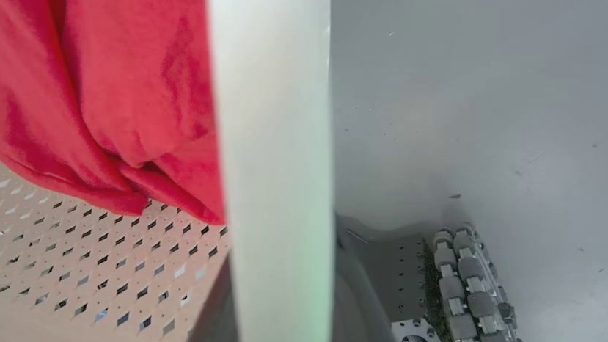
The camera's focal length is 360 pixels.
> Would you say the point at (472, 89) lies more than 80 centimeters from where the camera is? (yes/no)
no
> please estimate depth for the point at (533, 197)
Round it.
40 centimeters
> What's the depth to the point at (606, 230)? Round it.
40 centimeters
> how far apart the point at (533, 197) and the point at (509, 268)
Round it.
10 centimeters
